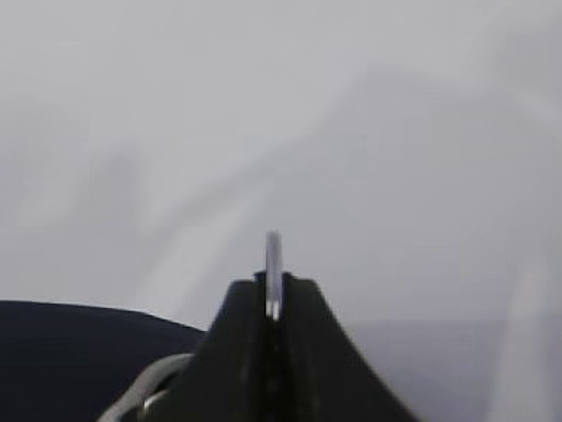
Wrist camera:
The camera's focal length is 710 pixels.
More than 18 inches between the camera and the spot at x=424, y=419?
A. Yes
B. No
B.
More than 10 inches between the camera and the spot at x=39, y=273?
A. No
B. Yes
B.
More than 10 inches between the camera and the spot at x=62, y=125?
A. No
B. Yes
B.
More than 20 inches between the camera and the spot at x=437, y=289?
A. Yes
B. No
B.
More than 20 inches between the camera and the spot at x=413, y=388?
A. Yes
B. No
B.
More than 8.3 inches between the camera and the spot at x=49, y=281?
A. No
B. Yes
B.
